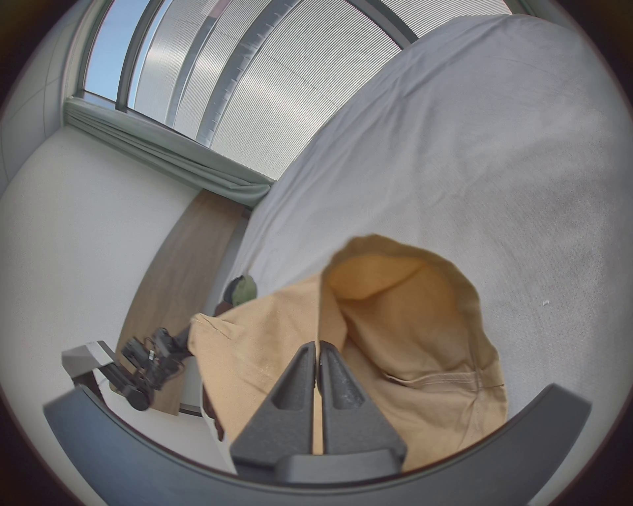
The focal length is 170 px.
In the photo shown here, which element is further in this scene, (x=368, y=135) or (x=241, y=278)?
(x=241, y=278)

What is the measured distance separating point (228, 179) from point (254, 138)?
13.81 inches

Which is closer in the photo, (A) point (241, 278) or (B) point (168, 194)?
(A) point (241, 278)

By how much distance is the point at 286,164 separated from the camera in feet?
3.75

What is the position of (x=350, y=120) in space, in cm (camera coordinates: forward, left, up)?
(47.2, -11.6, 44.0)

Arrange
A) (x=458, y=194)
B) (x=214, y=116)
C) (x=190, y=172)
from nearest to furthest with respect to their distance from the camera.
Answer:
(x=458, y=194)
(x=214, y=116)
(x=190, y=172)

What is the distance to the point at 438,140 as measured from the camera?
0.16 meters

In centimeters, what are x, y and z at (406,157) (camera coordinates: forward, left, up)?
(19.5, -12.2, 12.9)

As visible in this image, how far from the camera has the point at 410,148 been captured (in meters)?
0.19

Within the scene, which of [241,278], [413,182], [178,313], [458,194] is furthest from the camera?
[178,313]

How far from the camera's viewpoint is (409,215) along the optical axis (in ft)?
0.53

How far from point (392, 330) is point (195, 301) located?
3.495ft

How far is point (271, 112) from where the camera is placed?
0.86 metres

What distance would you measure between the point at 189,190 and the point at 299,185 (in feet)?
3.91

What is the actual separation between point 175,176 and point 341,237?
157.7 cm

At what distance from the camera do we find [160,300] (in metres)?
0.71

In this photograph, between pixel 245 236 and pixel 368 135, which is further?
pixel 245 236

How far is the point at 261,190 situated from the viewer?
1.19 metres

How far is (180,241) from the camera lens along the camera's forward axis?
0.92 m

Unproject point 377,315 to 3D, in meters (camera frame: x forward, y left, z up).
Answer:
(0.118, -0.046, -0.046)

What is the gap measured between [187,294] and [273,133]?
1.13 metres

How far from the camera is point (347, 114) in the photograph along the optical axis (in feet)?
1.80

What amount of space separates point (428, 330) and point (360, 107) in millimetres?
656
